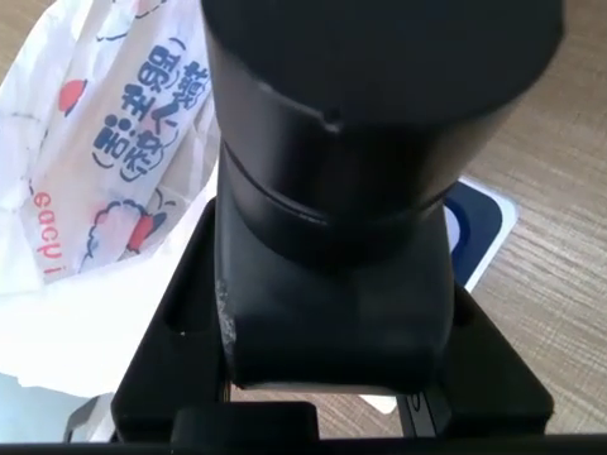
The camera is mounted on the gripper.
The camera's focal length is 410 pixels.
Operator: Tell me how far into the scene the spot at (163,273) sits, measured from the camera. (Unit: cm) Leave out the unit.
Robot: 19.0
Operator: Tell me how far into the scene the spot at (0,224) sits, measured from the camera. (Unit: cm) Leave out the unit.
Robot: 25.8
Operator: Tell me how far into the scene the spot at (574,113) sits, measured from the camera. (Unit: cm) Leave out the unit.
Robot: 24.8
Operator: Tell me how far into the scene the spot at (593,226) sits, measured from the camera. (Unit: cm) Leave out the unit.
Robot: 23.4
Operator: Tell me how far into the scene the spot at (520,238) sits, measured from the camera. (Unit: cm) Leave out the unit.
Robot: 24.0
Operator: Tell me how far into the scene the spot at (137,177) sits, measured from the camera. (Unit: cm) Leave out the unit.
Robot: 29.9
